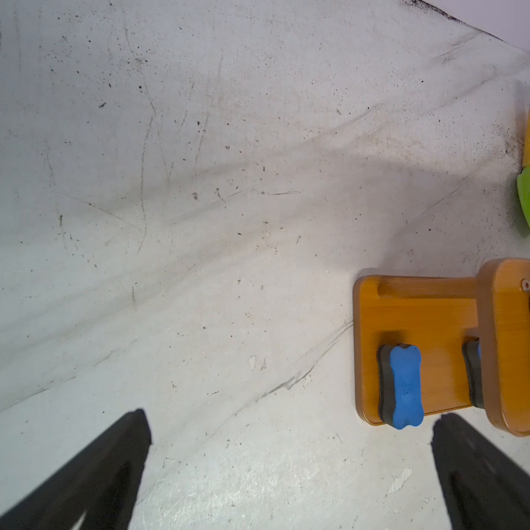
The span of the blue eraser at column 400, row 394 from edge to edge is 1.5in.
